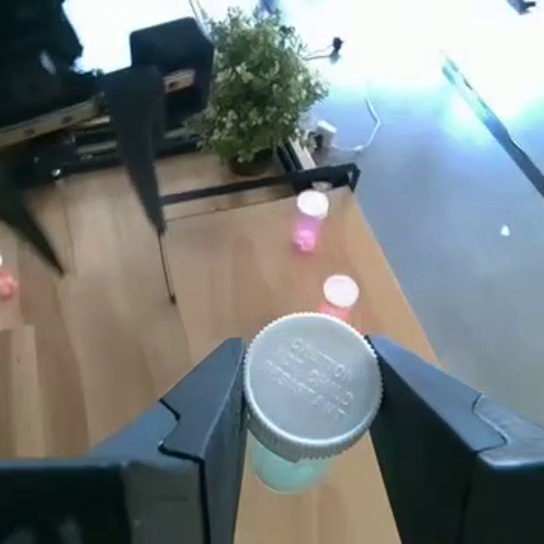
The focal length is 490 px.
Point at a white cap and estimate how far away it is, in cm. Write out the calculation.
Location: (312, 375)
Opposite edges: (305, 312), (319, 457)
Apparent span = √((319 - 305)² + (457 - 312)²) = 146 px
True span ≈ 2.7 cm
Distance = focal length × true span / apparent span = 490 × 2.7 / 146 = 9.1 cm
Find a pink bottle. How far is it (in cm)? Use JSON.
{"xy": [312, 198], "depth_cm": 41.2}
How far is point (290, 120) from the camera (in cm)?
56.5
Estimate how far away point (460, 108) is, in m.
2.133
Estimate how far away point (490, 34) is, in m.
2.434
